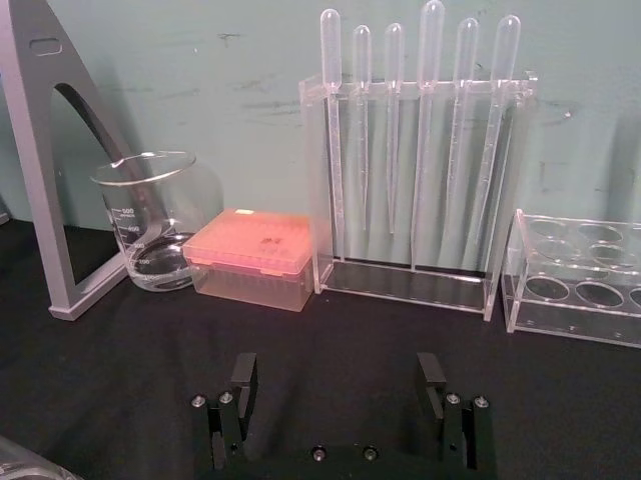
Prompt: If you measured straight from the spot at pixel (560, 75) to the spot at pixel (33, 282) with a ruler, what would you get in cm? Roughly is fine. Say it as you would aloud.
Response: Fifty-two centimetres

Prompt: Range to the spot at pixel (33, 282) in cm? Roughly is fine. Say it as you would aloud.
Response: Forty-two centimetres

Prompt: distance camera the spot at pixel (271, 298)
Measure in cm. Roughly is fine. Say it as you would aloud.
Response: Thirty-five centimetres

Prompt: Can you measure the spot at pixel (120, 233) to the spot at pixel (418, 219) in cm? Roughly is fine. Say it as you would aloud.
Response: Twenty-seven centimetres

